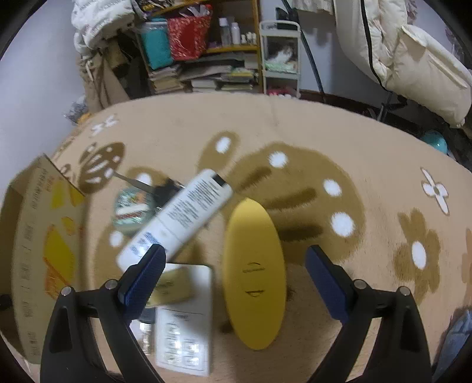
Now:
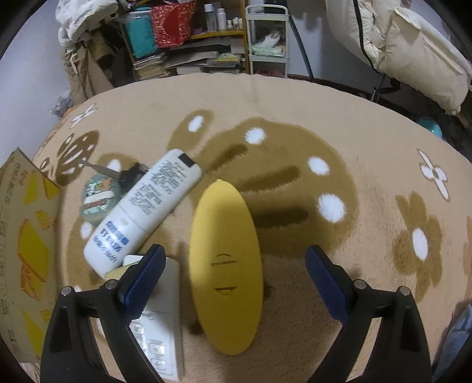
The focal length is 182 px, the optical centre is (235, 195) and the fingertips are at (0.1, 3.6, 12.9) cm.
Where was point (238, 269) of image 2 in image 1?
[266, 276]
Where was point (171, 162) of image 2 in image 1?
[206, 181]
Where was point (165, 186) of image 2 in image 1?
[201, 203]
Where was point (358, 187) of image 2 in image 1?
[366, 206]
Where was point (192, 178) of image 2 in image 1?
[225, 197]
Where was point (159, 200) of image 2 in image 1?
[196, 215]
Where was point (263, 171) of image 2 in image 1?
[286, 192]
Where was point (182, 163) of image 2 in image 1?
[216, 183]
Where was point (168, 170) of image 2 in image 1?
[203, 189]
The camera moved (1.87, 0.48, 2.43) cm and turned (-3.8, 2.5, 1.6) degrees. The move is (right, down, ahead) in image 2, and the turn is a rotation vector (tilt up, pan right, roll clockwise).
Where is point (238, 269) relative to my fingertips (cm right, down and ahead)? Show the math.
Same point in image 1: (266, 276)
Lens distortion: too large to triangulate
Estimated depth ≈ 11.9 cm
Right of the camera ≈ 0.2 cm
Down from the camera ≈ 5.2 cm
From the fingertips = (right, down, depth) - fingertips = (0.2, 5.2, 11.9) - (0.1, 3.6, 12.9) = (0.1, 1.6, -1.0) cm
Would the fingertips close on that exact spot? maybe
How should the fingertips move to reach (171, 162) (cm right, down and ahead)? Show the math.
Same point in image 1: (206, 181)
Lens distortion: too large to triangulate
Estimated depth ≈ 14.9 cm
Right of the camera ≈ -5.5 cm
Down from the camera ≈ -2.9 cm
From the fingertips = (right, down, depth) - fingertips = (-5.5, -2.9, 14.9) - (0.1, 3.6, 12.9) = (-5.6, -6.5, 2.0) cm
Would the fingertips close on that exact spot? no
